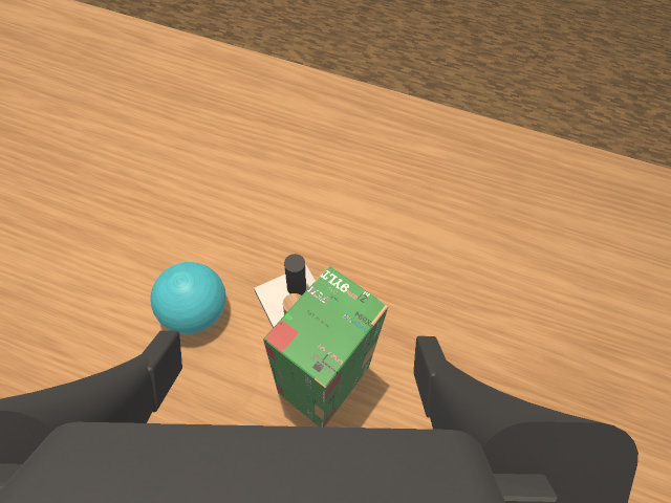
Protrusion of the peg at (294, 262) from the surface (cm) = 5 centimeters
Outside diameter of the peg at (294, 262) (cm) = 2 centimeters
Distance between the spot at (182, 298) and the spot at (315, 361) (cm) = 16 centimeters
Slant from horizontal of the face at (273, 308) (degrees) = 1°
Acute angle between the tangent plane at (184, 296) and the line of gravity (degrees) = 66°
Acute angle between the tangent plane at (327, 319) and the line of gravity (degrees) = 90°
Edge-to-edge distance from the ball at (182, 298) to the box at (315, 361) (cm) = 8 centimeters
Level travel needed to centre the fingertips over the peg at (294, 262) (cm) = 16 centimeters
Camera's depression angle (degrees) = 59°
